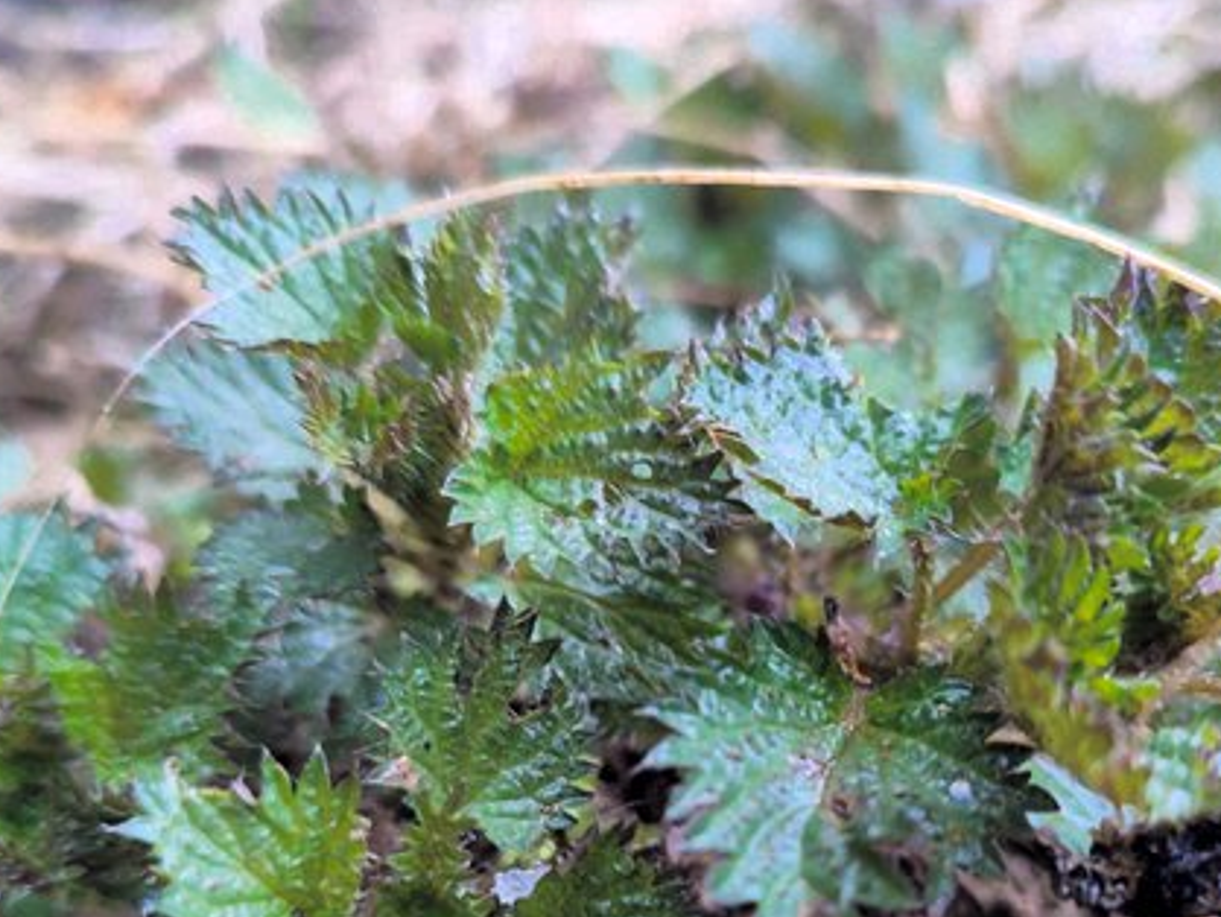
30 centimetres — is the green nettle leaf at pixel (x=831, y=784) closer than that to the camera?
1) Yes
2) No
1
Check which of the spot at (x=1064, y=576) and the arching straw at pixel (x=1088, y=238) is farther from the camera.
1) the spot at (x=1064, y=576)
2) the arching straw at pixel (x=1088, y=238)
2
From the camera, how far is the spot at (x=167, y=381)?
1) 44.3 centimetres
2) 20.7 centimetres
2
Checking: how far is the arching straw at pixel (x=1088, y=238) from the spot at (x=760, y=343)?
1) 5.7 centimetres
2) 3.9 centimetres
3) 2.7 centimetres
2
